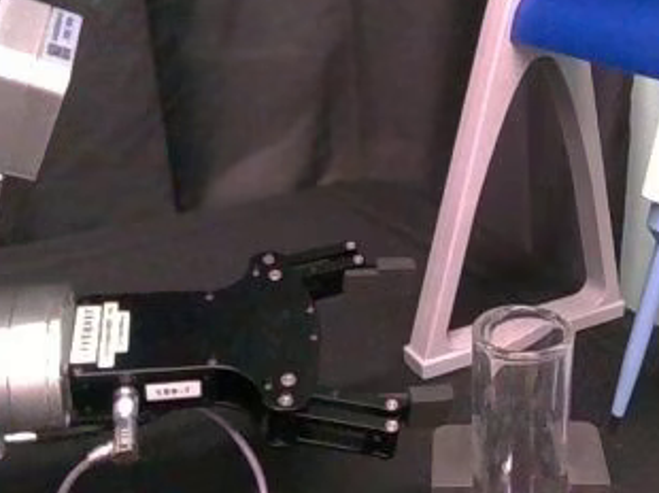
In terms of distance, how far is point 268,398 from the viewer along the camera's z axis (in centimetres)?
33.9

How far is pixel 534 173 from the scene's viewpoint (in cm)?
96.6

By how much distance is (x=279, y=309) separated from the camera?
36.7cm

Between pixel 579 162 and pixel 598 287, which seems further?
pixel 598 287

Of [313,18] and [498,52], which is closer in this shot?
[498,52]

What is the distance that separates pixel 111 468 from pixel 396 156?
469 millimetres

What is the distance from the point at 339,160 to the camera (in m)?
0.832

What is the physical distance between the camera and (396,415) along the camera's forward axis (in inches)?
13.98

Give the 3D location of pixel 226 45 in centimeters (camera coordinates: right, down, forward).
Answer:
(-8.9, -17.7, 74.6)

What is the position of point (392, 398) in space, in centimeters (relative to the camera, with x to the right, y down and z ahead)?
(2.7, 6.4, 35.8)

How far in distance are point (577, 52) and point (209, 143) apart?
427 mm

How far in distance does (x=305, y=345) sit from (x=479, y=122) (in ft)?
0.669

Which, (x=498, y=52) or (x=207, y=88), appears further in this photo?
(x=207, y=88)

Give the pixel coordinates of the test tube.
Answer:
(521, 413)

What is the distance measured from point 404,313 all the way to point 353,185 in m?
0.245

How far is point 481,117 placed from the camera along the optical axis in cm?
49.1

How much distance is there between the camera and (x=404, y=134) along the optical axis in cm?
83.8

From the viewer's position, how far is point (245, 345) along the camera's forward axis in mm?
352
